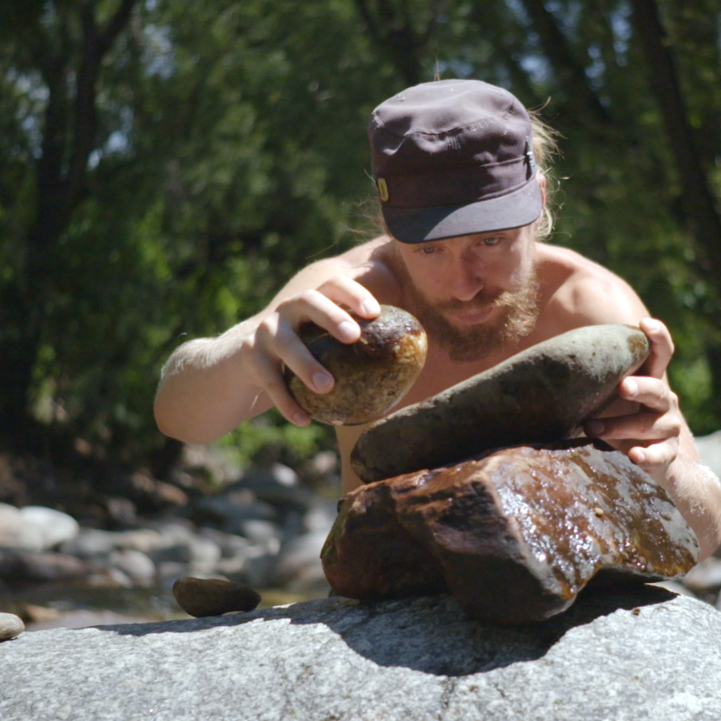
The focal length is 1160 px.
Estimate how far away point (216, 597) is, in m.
2.984
